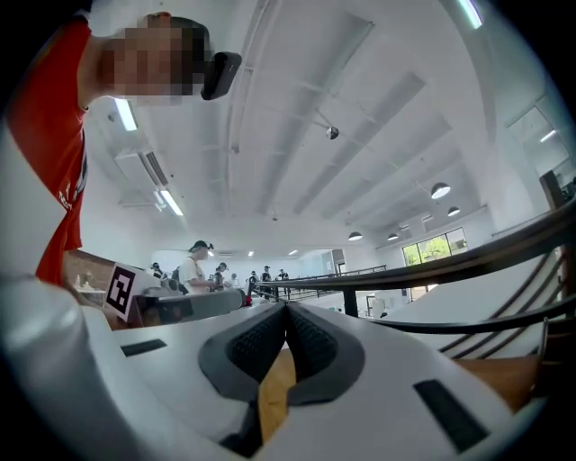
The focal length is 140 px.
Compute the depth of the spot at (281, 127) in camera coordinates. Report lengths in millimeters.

Estimated at 2163 mm.

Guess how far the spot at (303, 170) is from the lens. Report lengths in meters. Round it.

About 3.43 m from the camera.

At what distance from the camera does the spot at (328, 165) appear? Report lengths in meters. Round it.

Looks like 3.30 m.

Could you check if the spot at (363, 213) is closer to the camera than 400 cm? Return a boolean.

false

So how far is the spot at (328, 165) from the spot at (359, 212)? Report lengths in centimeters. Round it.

About 304 cm.

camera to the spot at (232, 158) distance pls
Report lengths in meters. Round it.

Close to 2.45 m.

